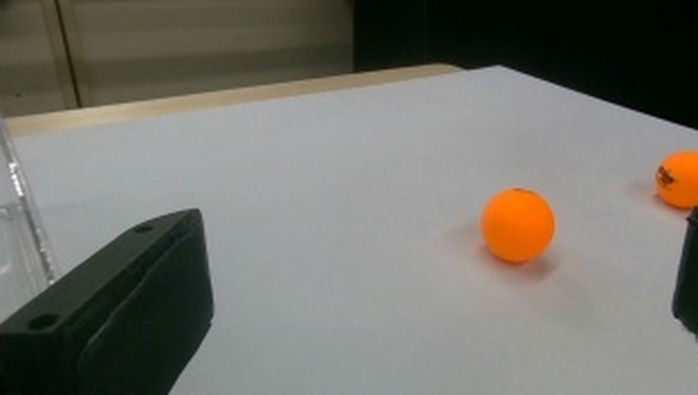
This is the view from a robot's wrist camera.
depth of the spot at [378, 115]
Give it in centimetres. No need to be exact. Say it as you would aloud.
Forty-five centimetres

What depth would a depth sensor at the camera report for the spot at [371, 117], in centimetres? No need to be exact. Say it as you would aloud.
Forty-five centimetres

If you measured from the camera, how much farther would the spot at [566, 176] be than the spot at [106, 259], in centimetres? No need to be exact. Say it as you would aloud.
Thirty centimetres

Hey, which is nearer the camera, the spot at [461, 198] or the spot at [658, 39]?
The spot at [461, 198]

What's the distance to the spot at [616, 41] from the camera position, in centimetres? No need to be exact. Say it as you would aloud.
Eighty-eight centimetres

